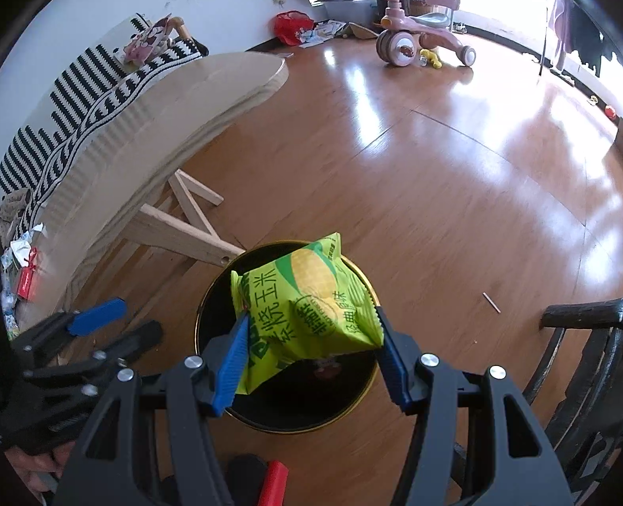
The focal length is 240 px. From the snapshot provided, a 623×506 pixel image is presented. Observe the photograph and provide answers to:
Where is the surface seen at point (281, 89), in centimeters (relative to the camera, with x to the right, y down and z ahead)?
(-15.8, -86.4, 106.4)

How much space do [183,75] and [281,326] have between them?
1.610 feet

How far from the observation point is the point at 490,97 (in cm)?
75.3

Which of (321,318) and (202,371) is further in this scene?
(321,318)

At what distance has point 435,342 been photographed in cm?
44.1

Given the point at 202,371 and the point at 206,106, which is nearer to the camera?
the point at 202,371

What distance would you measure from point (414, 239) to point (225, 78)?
516mm

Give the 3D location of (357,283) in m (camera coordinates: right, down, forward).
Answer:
(0.024, 0.015, 0.123)

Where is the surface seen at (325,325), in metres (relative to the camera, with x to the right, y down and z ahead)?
(0.006, 0.031, 0.099)

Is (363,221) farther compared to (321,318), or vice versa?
(363,221)

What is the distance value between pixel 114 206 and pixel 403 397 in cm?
23.7

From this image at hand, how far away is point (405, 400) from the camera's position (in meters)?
0.061

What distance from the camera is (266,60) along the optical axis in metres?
0.220

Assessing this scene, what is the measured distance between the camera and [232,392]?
0.252 ft

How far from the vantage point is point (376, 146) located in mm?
717

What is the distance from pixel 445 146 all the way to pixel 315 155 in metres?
0.444

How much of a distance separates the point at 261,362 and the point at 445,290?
0.497 m

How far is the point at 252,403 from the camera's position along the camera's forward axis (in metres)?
0.282

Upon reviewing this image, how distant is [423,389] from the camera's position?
0.208ft

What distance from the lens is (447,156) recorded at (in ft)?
2.105

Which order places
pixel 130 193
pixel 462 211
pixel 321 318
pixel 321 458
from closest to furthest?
pixel 321 318, pixel 130 193, pixel 321 458, pixel 462 211

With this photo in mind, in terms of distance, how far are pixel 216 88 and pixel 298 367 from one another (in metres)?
0.468

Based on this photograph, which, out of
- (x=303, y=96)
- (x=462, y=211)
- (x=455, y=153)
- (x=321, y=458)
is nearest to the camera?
(x=321, y=458)
